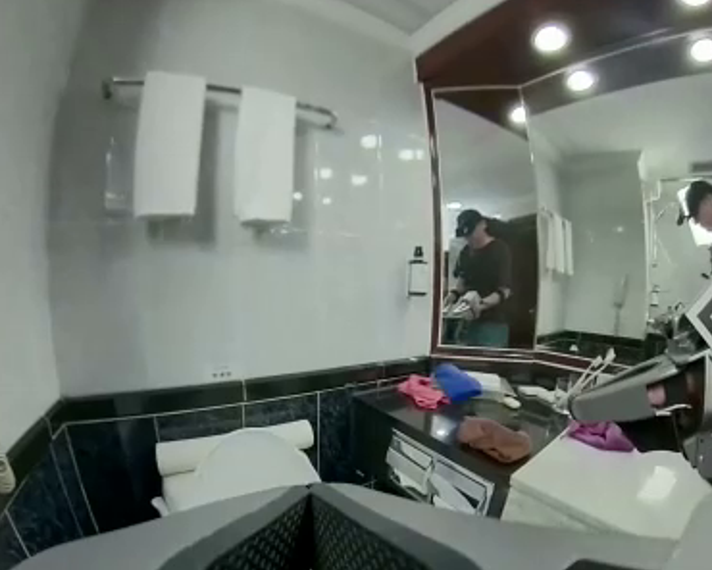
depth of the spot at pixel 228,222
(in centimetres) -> 67.9 centimetres
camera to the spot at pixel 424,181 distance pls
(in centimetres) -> 107.9 centimetres
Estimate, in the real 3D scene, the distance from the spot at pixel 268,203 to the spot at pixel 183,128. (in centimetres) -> 25.3 centimetres
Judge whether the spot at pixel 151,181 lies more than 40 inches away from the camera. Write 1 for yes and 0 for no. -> 0
